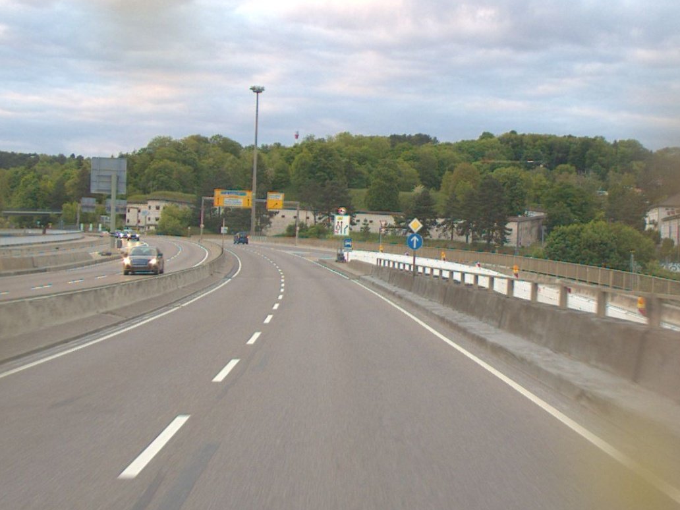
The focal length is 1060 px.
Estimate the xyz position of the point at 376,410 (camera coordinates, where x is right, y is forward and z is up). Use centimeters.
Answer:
(37, 1083, -152)

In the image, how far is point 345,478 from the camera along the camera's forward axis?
740 cm

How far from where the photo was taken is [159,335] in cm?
2125

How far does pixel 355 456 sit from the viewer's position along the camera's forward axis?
8224 mm

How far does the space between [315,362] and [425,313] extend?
41.8ft

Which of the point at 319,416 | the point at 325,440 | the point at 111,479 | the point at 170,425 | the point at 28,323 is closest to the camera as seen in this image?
the point at 111,479

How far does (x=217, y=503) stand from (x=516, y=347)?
10148 millimetres

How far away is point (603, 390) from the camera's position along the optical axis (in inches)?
438

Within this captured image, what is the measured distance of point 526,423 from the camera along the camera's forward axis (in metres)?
10.1

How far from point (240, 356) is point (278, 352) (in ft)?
2.54

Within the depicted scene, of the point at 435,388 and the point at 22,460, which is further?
the point at 435,388

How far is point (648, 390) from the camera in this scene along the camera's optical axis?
11.1 meters

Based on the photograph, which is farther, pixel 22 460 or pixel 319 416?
pixel 319 416

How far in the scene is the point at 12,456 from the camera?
8.28m

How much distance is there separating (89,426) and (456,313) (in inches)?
658

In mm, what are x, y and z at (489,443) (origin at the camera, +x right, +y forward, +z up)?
(1250, 8864, -1508)

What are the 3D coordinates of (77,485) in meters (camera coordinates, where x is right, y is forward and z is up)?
(-1.75, 7.14, -1.47)

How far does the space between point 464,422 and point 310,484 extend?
3.16m

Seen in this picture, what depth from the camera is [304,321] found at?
2531 centimetres

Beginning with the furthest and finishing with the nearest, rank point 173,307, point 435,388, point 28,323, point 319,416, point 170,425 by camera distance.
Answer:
point 173,307, point 28,323, point 435,388, point 319,416, point 170,425

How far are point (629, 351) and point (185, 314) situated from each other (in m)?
17.1

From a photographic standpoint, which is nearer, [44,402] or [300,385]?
[44,402]

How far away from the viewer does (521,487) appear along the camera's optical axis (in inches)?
285
